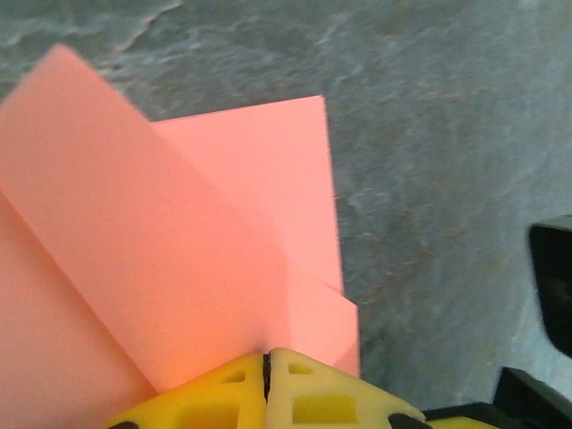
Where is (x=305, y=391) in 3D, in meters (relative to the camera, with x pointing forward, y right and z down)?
(0.070, 0.004, 0.032)

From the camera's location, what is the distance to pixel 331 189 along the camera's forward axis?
11.0 cm

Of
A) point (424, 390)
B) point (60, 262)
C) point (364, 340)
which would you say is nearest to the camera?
point (60, 262)

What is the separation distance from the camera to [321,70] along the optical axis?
103mm

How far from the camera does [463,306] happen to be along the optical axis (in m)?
0.184

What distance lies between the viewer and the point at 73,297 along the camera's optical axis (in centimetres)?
6.2

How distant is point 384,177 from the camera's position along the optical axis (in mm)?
128

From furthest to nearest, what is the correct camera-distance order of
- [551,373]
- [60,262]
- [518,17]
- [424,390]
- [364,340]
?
[551,373], [518,17], [424,390], [364,340], [60,262]

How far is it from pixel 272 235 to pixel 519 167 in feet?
0.627

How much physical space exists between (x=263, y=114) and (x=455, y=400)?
17.0 cm

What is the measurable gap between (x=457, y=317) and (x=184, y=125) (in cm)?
15.6

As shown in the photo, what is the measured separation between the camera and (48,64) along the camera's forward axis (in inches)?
2.33

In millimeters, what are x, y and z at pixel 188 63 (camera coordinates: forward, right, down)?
(76, -19, -29)

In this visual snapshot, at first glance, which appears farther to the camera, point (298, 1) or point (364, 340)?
point (364, 340)

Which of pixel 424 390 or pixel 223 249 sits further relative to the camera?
pixel 424 390

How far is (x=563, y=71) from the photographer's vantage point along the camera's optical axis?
0.272 metres

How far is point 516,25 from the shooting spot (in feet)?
0.661

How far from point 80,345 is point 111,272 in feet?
0.043

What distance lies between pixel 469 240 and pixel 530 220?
93 mm

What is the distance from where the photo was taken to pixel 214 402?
69mm

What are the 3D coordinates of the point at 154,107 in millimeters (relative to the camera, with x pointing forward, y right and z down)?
(72, -24, -20)

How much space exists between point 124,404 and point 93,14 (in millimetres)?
67

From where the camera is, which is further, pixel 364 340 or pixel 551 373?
pixel 551 373
